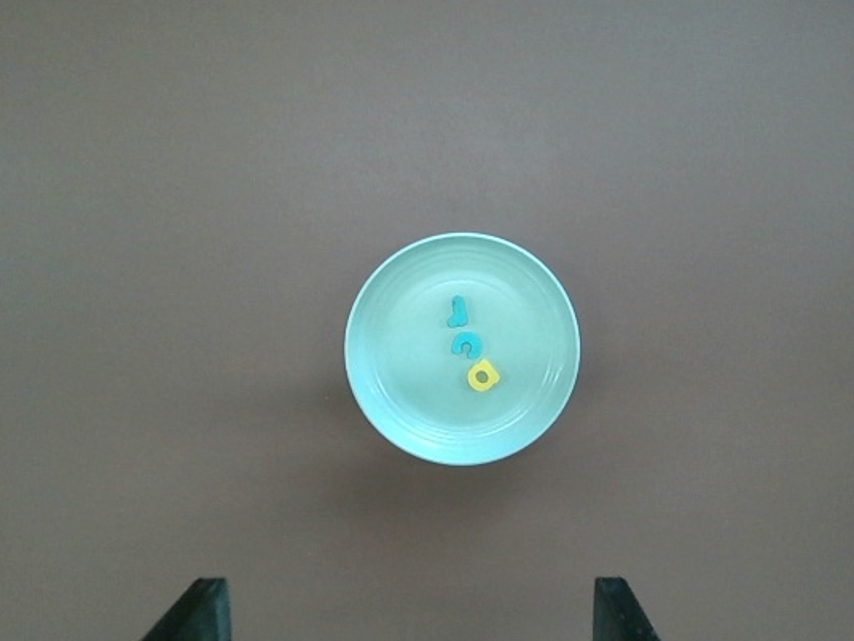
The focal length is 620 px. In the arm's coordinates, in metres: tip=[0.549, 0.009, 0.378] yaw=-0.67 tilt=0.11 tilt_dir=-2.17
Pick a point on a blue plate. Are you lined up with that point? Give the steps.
Blue plate: at (410, 357)
Spot straight below the gripper: (437, 343)
Error right in the image ≈ -0.025 m
Error up in the image ≈ -0.012 m
Image right, in the arm's axes = (cos(yaw), sin(yaw)) = (cos(-0.67), sin(-0.67)) = (0.784, -0.621)
Image up, in the arm's axes = (-sin(yaw), cos(yaw)) = (0.621, 0.784)
Move = error right * image right + error up * image up = -0.025 * (0.784, -0.621) + (-0.012) * (0.621, 0.784) = (-0.027, 0.006) m
Goal = tip + move = (0.549, 0.009) + (-0.027, 0.006) = (0.522, 0.015) m
Distance to move = sqrt((-0.027)^2 + 0.006^2) = 0.028 m
Lined up (within 0.02 m)? 0.028 >= 0.02, so no
